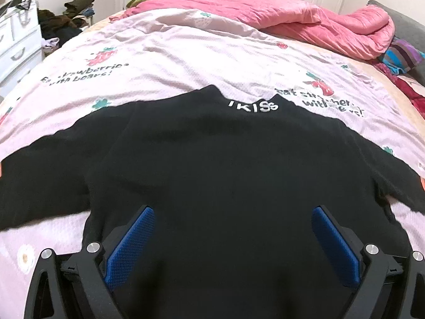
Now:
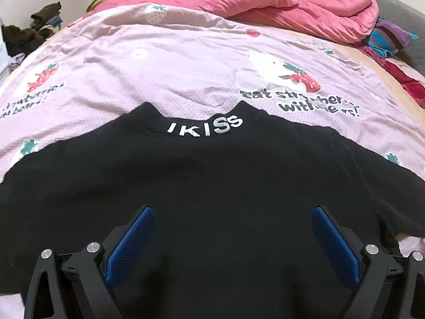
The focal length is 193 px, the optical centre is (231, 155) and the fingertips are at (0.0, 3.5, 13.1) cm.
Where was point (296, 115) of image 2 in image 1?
[314, 109]
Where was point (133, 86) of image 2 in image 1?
[197, 73]
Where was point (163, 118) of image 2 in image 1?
[224, 98]
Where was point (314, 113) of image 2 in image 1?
[327, 109]
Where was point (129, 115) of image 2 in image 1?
[200, 91]
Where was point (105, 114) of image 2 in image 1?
[175, 89]
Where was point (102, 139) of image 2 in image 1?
[178, 103]
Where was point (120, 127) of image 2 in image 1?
[194, 97]
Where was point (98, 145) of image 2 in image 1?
[173, 107]
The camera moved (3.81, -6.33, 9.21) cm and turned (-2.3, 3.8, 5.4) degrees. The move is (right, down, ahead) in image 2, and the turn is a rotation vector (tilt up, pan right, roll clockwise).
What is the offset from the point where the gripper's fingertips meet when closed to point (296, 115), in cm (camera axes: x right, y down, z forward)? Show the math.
Match in image 1: (314, 109)
Lens distortion: too large to triangulate
Estimated depth ≈ 27.8 cm
Right of the camera ≈ 9.8 cm
Down from the camera ≈ -6.0 cm
Offset = (right, down, depth) − fingertips = (9.8, -6.0, 27.8) − (0.0, 3.5, 13.1) = (9.8, -9.5, 14.7) cm
If I closed now, would that point be between the fingertips? no
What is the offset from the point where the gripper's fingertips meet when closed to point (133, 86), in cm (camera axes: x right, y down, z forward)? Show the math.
Match in image 1: (197, 73)
Lens distortion: too large to triangulate
Estimated depth ≈ 24.3 cm
Right of the camera ≈ -14.3 cm
Down from the camera ≈ -10.1 cm
Offset = (right, down, depth) − fingertips = (-14.3, -10.1, 24.3) − (0.0, 3.5, 13.1) = (-14.3, -13.6, 11.2) cm
If I closed now, would that point be between the fingertips? no
